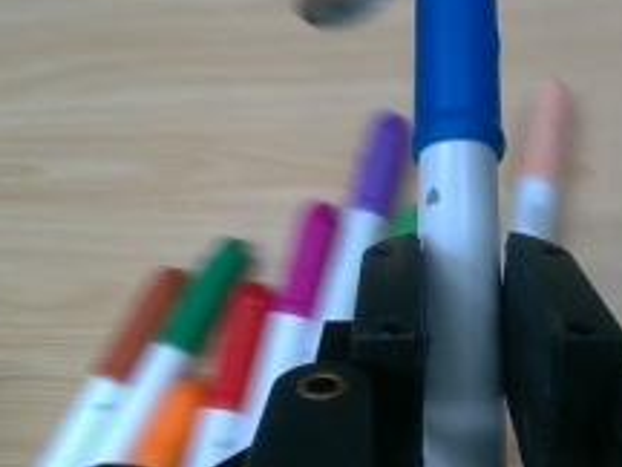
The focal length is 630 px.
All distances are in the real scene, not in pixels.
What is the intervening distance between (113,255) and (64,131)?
0.093m

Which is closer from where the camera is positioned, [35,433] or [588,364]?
[588,364]

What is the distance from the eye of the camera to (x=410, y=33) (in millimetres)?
283

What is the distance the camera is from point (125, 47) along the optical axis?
1.176 ft

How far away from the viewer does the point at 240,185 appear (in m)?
0.276

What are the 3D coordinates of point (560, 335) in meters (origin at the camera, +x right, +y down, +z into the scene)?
(0.030, 0.012, 0.071)

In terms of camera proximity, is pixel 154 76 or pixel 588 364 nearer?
pixel 588 364

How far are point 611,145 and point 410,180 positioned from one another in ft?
0.248

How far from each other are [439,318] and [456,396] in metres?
0.012

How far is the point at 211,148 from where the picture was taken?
0.963 feet

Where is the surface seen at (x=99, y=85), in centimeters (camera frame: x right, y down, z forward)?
(-10.9, -7.7, 34.9)

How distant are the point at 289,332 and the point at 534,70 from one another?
14.4cm

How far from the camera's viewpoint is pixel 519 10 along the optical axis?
26.5cm

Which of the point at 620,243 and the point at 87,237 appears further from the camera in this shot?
the point at 87,237

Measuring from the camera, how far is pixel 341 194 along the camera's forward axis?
0.253m

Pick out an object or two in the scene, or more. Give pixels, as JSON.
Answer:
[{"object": "blue cap", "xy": [456, 33]}]

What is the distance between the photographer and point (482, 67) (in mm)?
117

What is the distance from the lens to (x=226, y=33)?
33.3 centimetres
